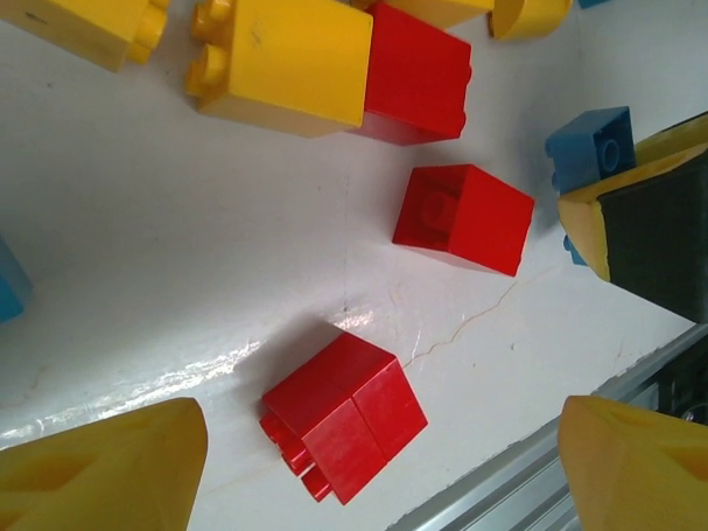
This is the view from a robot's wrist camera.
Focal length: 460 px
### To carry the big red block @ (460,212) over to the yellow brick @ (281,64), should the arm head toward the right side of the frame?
no

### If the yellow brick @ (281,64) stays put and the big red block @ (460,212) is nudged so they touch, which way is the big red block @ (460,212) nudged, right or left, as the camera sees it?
left

